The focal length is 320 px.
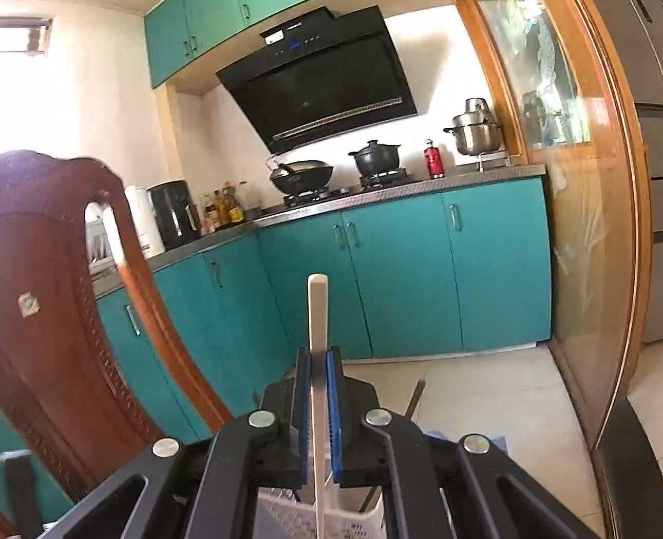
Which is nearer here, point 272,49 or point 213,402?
point 213,402

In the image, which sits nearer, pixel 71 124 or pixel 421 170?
pixel 71 124

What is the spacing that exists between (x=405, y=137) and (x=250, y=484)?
169.2cm

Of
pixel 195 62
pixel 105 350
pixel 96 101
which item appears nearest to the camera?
pixel 105 350

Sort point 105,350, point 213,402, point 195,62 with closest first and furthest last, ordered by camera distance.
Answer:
point 105,350
point 213,402
point 195,62

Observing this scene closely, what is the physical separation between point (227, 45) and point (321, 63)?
53.7cm

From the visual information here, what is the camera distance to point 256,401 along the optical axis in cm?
119.2

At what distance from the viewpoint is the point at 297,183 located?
141.2 cm

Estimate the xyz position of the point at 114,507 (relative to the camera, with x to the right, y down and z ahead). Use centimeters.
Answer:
(-4.7, 5.2, 4.2)

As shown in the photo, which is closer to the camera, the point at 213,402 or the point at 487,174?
the point at 213,402

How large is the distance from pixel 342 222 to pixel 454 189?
46.2cm

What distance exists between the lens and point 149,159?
142.5cm

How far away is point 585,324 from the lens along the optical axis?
2.495 ft

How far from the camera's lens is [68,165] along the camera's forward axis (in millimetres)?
293

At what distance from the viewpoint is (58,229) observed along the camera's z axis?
10.97 inches

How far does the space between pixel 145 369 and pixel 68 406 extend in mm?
657

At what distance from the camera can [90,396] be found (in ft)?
0.85

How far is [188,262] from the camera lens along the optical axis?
1021mm

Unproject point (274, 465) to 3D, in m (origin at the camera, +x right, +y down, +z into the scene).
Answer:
(-0.013, 0.047, 0.064)

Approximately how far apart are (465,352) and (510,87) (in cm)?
123.4

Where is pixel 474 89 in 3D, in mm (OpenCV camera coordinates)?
(760, -948, 1342)

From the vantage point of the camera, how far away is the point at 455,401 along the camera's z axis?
1053 millimetres

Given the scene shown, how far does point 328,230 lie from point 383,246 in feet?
0.78
